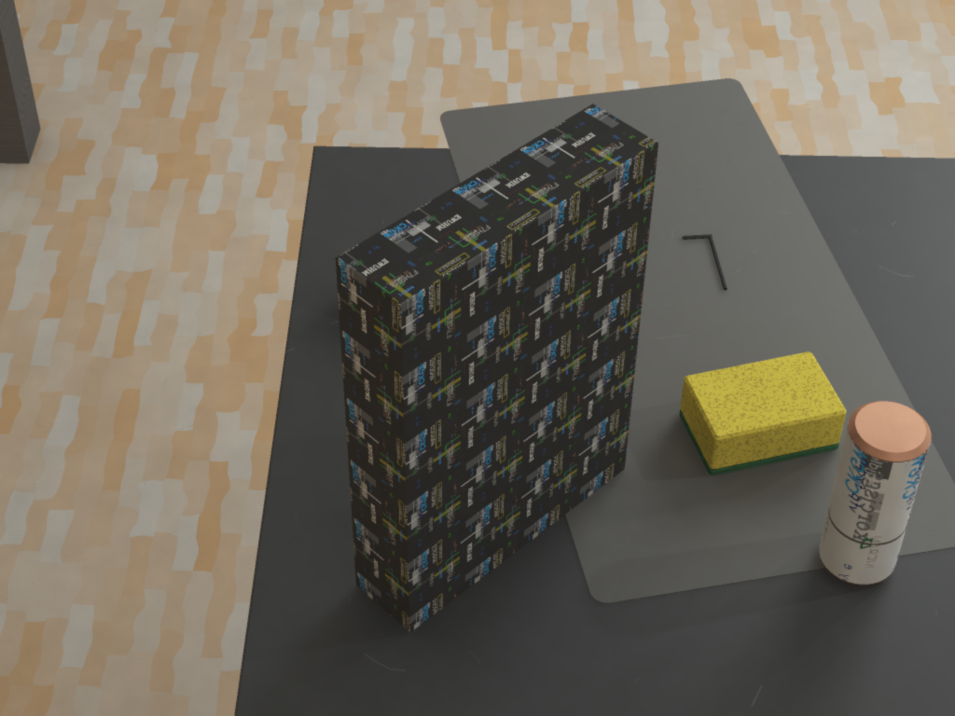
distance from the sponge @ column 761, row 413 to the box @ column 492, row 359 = 28 centimeters
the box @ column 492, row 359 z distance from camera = 105 centimeters
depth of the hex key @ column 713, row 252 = 143 centimeters
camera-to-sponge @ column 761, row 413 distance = 125 centimeters
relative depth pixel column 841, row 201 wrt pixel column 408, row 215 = 48 centimeters
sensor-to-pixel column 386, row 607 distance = 117 centimeters
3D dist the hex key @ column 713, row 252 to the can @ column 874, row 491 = 36 centimeters
